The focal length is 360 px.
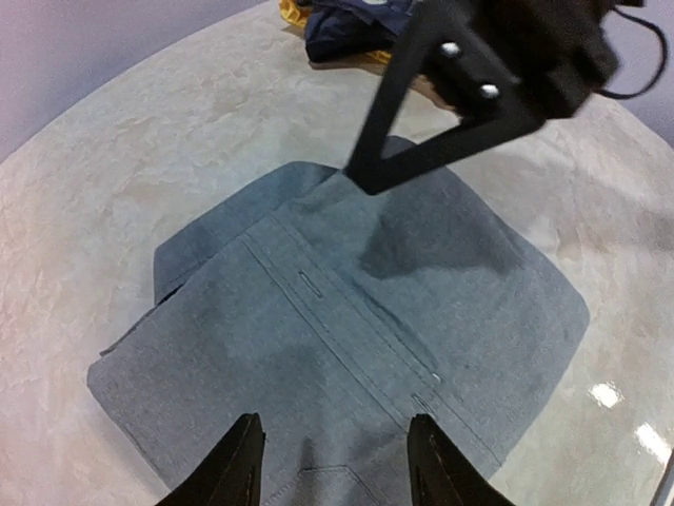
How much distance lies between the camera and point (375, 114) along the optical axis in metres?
0.127

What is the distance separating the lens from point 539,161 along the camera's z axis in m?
0.308

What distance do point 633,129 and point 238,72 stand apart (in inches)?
20.66

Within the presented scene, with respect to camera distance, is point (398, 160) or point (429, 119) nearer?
point (398, 160)

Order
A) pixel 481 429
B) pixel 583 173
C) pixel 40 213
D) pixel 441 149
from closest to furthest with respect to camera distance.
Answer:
pixel 441 149
pixel 481 429
pixel 40 213
pixel 583 173

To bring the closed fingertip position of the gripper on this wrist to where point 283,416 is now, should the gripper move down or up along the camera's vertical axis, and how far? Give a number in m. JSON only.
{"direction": "down", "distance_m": 0.034}

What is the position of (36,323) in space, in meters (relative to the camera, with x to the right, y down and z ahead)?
(-0.236, 0.060, 0.212)

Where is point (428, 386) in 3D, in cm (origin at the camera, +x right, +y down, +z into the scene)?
(4.7, 7.0, 16.9)

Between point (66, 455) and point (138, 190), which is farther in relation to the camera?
point (138, 190)

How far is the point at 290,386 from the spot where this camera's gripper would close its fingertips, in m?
0.086

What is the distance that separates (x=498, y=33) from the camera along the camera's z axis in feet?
0.345

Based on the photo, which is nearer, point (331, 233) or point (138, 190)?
point (331, 233)

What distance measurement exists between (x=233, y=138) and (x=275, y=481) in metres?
0.269

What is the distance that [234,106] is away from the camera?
0.325 metres

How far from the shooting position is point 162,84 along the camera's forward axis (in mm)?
346

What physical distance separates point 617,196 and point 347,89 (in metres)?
0.309

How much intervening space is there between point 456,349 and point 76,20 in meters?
0.498

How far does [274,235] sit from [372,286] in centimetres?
6.3

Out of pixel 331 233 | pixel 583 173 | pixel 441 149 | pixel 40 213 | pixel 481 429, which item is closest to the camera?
pixel 441 149

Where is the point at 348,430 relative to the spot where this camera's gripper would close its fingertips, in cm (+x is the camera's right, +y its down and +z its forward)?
(0.6, 3.9, 7.2)

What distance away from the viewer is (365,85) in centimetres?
34.6

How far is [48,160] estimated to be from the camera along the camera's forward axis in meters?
0.292

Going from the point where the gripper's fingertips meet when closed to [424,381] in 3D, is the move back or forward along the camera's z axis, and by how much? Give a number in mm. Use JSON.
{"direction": "forward", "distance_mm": 77}

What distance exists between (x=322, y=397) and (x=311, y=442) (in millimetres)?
25

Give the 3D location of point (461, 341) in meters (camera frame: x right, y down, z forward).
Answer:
(0.070, 0.051, 0.184)

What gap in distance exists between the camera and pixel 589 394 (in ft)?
0.663

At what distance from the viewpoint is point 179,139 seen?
0.302 meters
